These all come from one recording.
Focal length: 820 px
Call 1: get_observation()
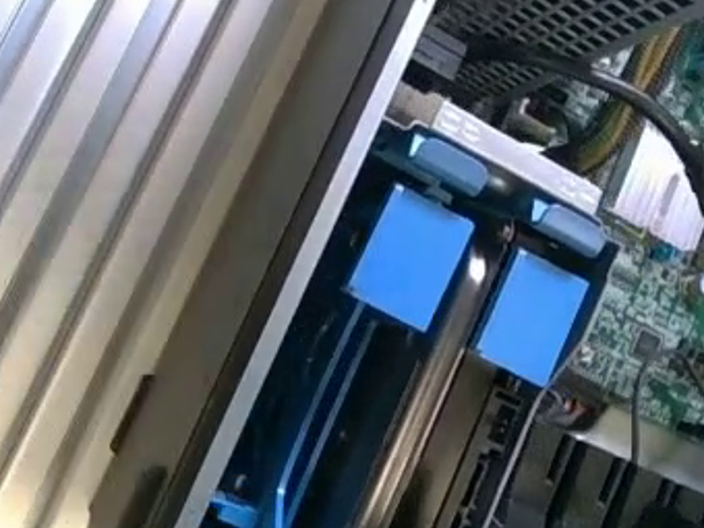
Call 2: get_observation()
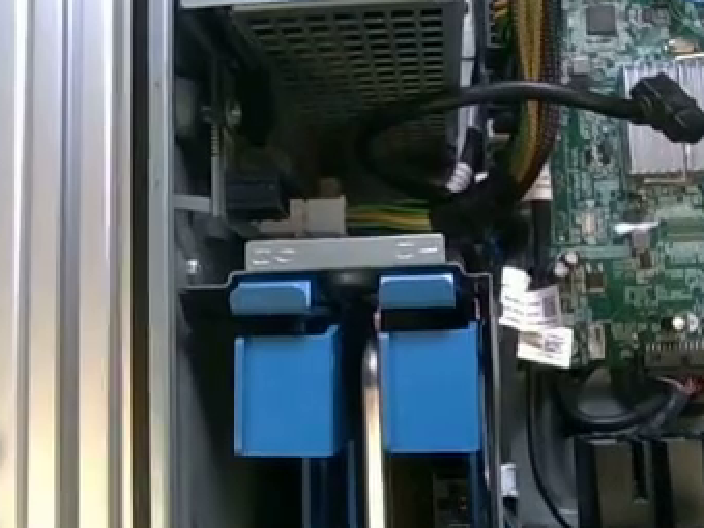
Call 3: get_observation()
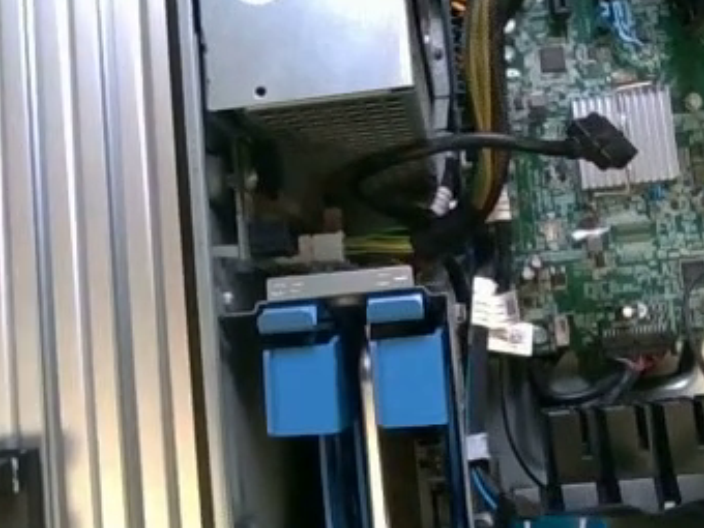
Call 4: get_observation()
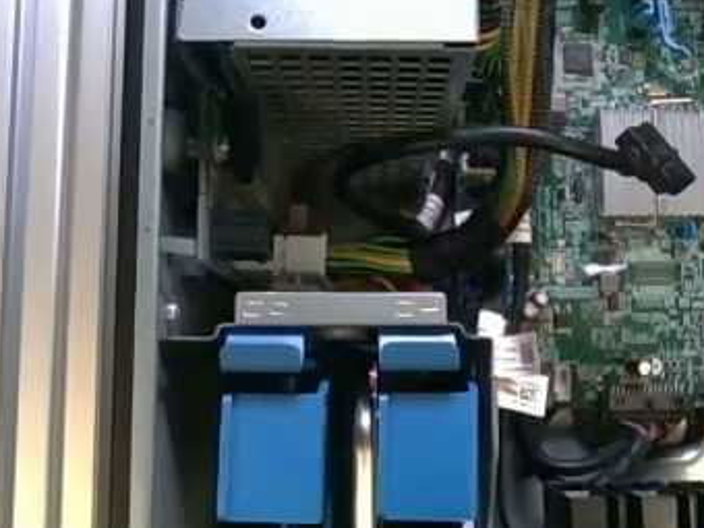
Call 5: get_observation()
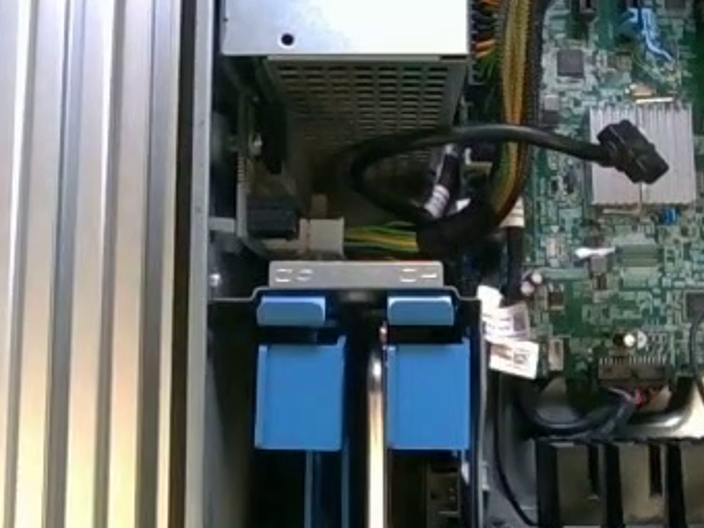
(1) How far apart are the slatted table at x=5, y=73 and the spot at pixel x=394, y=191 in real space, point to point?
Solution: Around 19.8 centimetres.
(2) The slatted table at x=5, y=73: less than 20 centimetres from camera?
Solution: No
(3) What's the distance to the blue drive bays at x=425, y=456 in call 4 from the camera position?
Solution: 16.9 centimetres from the camera.
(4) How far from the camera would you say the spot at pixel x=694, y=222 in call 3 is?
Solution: The spot at pixel x=694, y=222 in call 3 sits about 36.5 centimetres away.
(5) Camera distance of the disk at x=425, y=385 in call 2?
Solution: 17.7 centimetres.
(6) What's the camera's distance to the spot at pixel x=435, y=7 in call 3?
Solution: Maybe 39.1 centimetres.
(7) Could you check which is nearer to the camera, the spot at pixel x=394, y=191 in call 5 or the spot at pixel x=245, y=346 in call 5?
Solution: Looks like the spot at pixel x=245, y=346 in call 5.
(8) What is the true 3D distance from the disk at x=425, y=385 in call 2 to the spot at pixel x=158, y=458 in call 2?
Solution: Roughly 5.7 centimetres in a straight line.
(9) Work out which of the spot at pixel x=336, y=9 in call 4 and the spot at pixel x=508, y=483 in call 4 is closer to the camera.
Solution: The spot at pixel x=336, y=9 in call 4 is closer.
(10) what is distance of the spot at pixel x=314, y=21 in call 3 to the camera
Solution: Close to 24.6 centimetres.
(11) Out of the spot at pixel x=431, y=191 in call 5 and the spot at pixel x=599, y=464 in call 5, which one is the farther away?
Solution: It's the spot at pixel x=431, y=191 in call 5.
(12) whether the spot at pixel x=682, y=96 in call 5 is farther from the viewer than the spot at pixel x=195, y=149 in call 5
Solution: Yes
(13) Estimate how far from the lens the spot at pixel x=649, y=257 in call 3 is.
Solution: That's 36.7 centimetres.
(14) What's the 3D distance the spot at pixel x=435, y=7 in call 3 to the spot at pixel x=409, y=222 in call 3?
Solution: They're about 10.7 centimetres apart.
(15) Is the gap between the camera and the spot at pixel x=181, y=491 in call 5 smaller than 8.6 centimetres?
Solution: No
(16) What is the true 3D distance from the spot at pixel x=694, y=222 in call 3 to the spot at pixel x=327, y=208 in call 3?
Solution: About 16.8 centimetres.
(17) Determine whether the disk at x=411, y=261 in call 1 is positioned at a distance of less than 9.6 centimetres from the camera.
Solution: No
